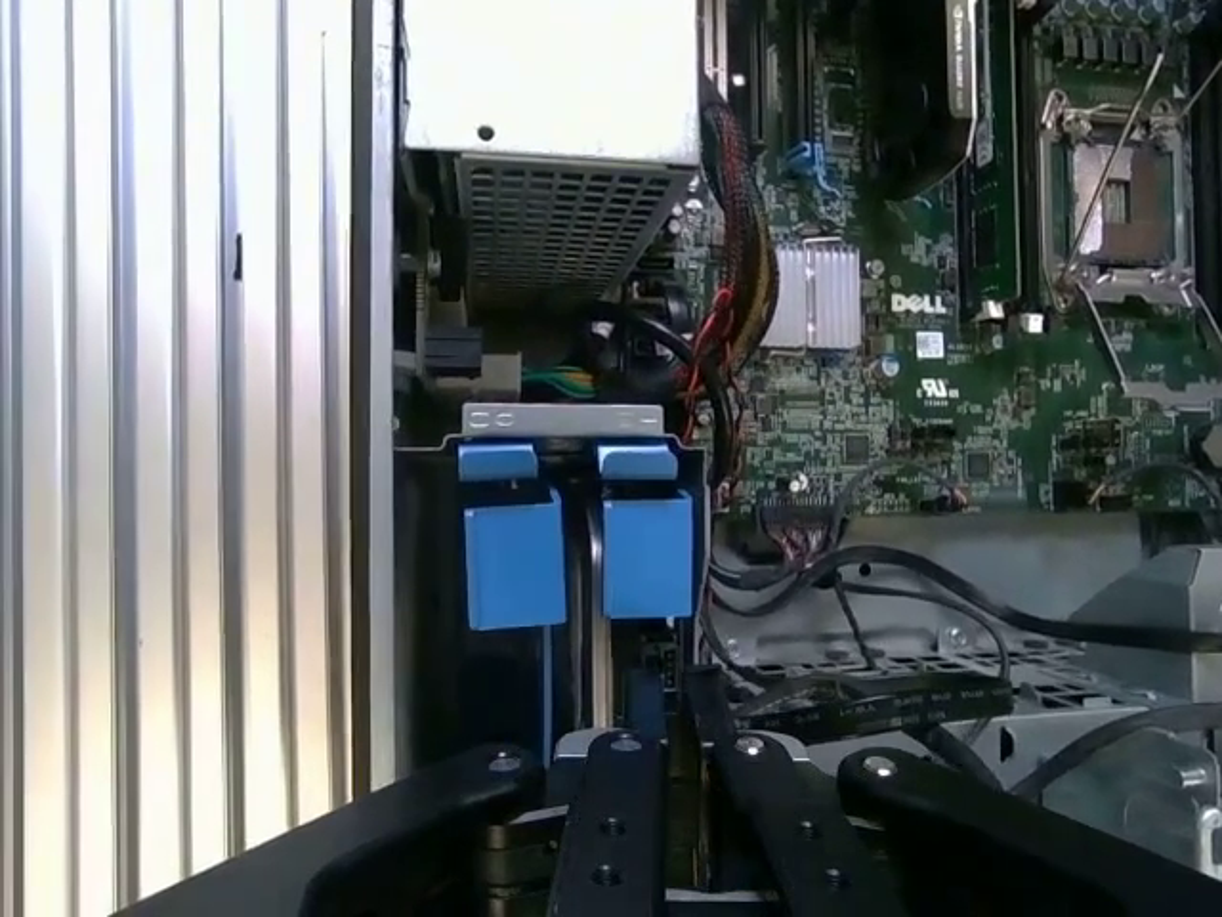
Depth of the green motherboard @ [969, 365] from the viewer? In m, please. 0.330 m
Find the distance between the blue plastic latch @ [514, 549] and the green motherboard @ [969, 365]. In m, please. 0.253 m
